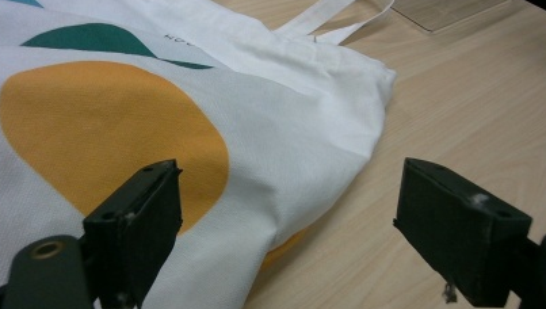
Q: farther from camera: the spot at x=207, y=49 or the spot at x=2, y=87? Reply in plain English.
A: The spot at x=207, y=49 sits farther back.
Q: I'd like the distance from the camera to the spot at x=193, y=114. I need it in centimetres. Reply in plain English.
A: I'd say 14.4 centimetres.
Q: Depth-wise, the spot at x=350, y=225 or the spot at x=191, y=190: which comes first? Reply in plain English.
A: I'd say the spot at x=191, y=190.
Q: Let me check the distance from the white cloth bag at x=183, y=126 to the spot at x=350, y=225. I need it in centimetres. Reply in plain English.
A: Approximately 12.4 centimetres.
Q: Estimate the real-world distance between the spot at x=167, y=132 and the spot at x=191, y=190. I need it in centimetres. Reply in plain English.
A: I'd say 3.0 centimetres.
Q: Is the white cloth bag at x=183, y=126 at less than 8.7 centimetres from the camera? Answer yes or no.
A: no
